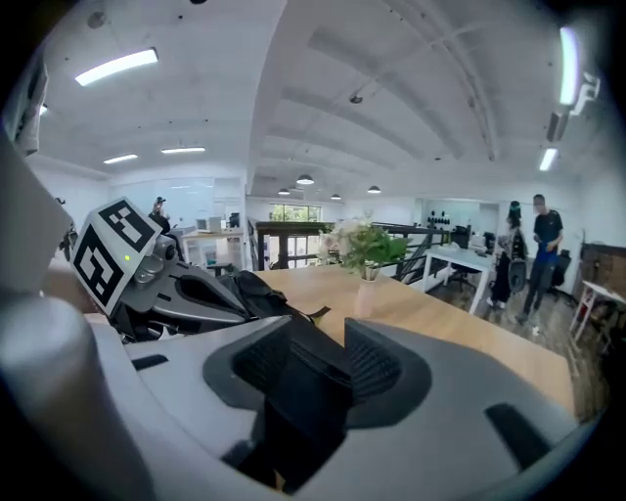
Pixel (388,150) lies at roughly thirteen feet from the camera.
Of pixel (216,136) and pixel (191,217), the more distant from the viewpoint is pixel (191,217).
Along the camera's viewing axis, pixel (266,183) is eighteen feet out.
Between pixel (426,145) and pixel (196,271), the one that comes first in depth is pixel (196,271).
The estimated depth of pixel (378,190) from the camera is eighteen feet.
